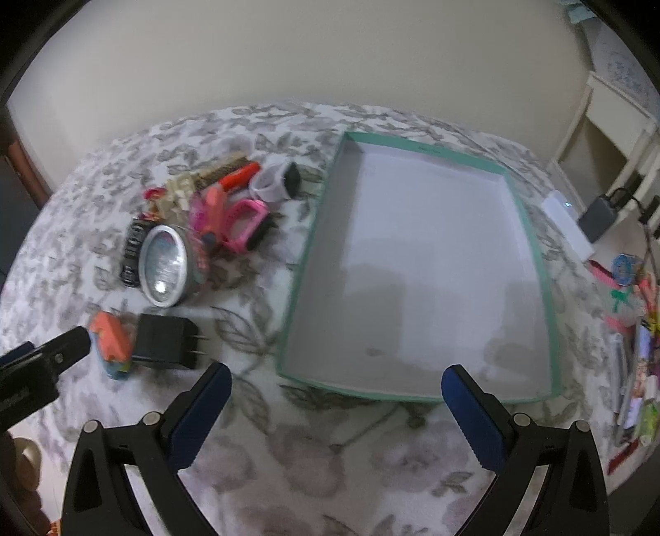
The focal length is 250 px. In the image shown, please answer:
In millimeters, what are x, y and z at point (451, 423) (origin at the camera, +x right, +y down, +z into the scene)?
(88, 100, 158)

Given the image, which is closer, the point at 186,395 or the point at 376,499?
the point at 186,395

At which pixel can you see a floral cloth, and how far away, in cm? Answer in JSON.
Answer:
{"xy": [330, 453], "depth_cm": 15.1}

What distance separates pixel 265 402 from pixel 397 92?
0.53m

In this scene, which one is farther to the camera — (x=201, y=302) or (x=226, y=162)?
(x=226, y=162)

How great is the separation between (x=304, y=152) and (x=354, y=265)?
7.54 inches

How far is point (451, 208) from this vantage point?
253 millimetres

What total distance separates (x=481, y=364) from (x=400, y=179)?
21.8cm

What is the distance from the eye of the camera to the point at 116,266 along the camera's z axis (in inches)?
8.71

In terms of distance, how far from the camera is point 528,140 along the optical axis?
14.10 inches

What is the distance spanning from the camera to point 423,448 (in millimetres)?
151

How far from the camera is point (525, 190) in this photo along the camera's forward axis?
289 millimetres

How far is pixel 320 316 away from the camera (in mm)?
195

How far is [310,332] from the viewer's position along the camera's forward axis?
0.19 metres

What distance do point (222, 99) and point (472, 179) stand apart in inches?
20.61

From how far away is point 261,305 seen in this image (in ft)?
0.66

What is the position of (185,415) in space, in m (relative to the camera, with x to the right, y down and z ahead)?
(-0.050, 0.042, 0.067)

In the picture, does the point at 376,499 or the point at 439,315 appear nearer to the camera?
the point at 376,499
